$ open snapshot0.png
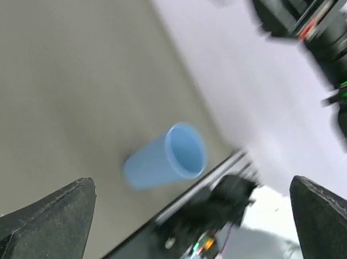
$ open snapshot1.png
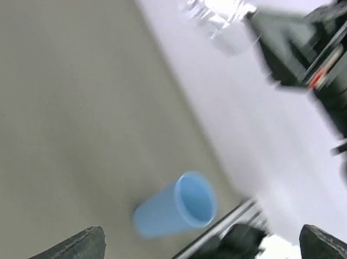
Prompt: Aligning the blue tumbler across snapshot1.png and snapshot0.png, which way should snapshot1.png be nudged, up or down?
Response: up

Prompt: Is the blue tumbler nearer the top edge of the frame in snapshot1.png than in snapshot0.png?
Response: no

